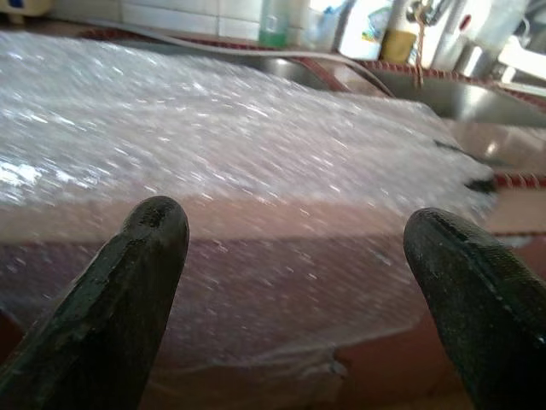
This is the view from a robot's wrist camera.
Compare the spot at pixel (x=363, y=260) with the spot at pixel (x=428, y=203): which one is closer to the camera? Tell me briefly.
The spot at pixel (x=428, y=203).

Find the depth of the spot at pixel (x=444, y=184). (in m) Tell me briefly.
Maybe 0.312 metres.

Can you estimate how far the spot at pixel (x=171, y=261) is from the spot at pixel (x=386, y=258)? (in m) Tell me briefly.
Just about 0.305 metres.

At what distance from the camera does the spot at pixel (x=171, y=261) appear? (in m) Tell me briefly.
Roughly 0.088 metres.

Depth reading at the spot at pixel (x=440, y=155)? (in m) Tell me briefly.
0.336 metres from the camera.

